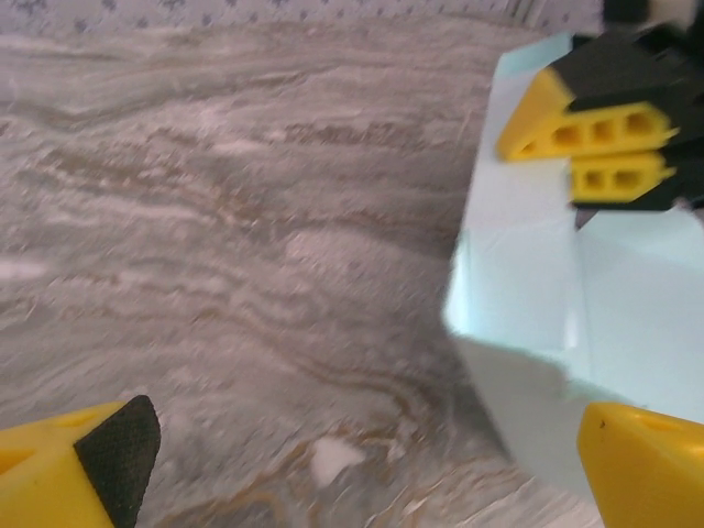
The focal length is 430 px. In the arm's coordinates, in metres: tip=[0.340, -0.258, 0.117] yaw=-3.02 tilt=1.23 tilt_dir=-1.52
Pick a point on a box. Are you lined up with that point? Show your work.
Box: pixel (528, 286)
Where the gripper would land if it went straight down: below the image
Offset right in the image ≈ 0.058 m
Offset up in the image ≈ 0.056 m
Image right, in the arm's axes = (cos(yaw), sin(yaw)) = (cos(-3.02), sin(-3.02)) = (-0.993, -0.121)
Image up, in the arm's axes = (-sin(yaw), cos(yaw)) = (0.121, -0.993)
Move = offset right * image right + offset up * image up = 0.058 * (-0.993, -0.121) + 0.056 * (0.121, -0.993) = (-0.051, -0.063) m
Goal = tip + move = (0.340, -0.258) + (-0.051, -0.063) = (0.289, -0.321) m
Length of the move = sqrt((-0.051)^2 + (-0.063)^2) = 0.081 m
Lined up (within 0.02 m)? 0.081 >= 0.02, so no
